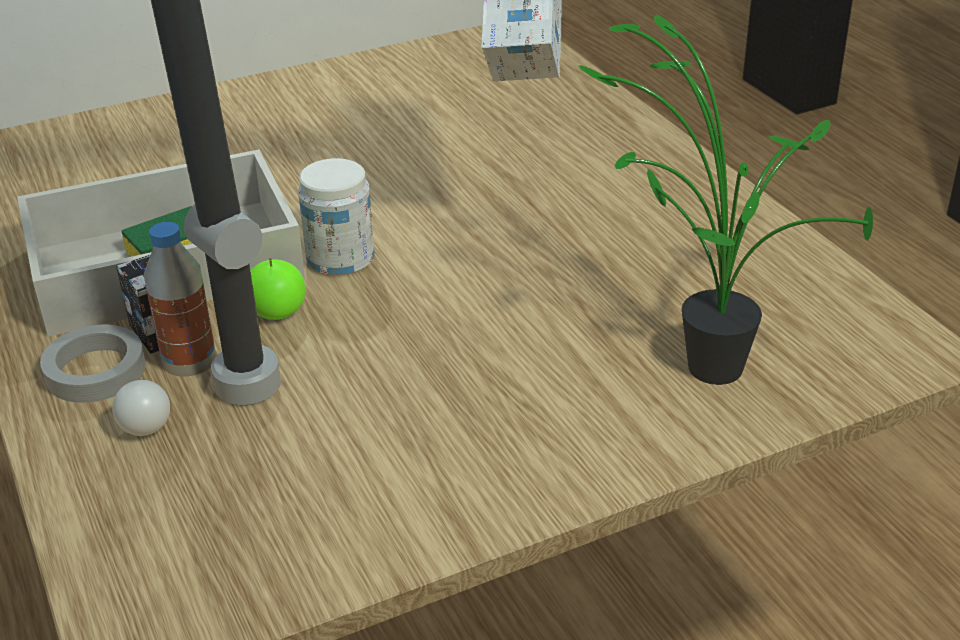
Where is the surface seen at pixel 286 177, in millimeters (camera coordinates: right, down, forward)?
(-262, -193, 1740)

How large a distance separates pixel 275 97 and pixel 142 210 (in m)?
0.39

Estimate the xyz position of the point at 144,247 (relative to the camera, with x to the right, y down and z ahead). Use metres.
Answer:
(-0.402, -0.087, 1.540)

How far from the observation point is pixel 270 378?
134.4 cm

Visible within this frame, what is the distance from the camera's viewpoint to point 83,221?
5.263 ft

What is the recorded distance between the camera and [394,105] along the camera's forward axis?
1.91 meters

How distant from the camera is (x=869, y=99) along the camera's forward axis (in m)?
3.60

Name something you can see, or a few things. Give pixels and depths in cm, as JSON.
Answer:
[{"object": "ball", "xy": [141, 407], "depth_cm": 127.8}]

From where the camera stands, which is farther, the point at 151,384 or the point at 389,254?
the point at 389,254

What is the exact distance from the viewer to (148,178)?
5.264 feet

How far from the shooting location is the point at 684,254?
156.5 centimetres

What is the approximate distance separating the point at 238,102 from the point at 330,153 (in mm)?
225

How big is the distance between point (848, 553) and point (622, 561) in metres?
0.39

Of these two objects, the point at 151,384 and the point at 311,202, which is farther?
the point at 311,202

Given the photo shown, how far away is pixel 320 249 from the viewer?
1.52 m

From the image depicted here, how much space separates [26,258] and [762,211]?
0.93 m

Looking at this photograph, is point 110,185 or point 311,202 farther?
point 110,185

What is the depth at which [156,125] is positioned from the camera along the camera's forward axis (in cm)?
187.2
